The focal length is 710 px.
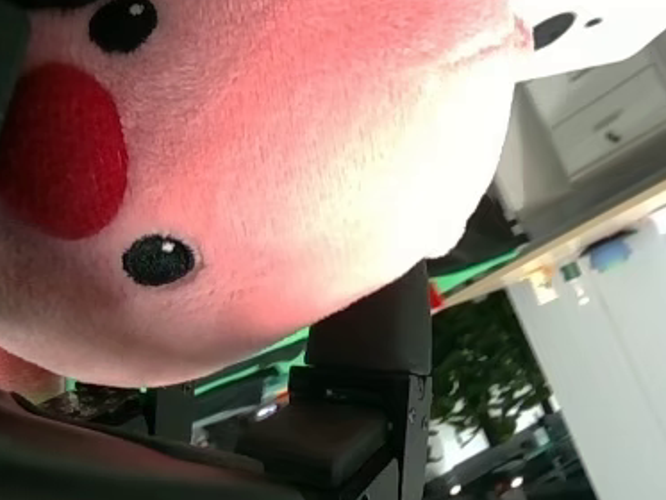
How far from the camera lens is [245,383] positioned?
1.32 metres

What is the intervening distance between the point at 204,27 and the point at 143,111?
1.2 centimetres

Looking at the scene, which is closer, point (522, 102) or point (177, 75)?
point (177, 75)

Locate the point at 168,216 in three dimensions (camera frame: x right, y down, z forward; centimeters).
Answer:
(-2.0, -0.4, 8.6)

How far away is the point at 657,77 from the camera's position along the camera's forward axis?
1.62m

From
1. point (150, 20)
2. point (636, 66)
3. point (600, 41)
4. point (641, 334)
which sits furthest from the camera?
point (641, 334)

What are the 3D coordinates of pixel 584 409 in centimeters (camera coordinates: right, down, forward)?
(86.7, 55.1, 238.7)

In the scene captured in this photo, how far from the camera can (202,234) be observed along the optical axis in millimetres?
88

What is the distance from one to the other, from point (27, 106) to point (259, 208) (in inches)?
1.12

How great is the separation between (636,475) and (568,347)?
483 millimetres

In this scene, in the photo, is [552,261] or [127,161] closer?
[127,161]

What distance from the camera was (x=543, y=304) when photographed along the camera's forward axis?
239.7 cm

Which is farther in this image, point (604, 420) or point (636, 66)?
point (604, 420)

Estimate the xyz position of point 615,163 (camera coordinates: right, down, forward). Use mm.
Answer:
(694, -211, 1754)

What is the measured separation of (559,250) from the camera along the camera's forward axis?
6.687ft

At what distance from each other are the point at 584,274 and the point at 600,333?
0.657ft

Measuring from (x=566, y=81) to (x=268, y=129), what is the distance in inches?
72.69

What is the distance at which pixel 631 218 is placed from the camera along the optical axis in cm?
188.8

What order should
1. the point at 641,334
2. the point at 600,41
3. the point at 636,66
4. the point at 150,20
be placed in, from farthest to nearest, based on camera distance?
the point at 641,334
the point at 636,66
the point at 600,41
the point at 150,20

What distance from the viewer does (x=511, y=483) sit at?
5248 mm

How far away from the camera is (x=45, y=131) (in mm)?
80

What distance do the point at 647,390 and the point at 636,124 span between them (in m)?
0.93

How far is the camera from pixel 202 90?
8.3 centimetres
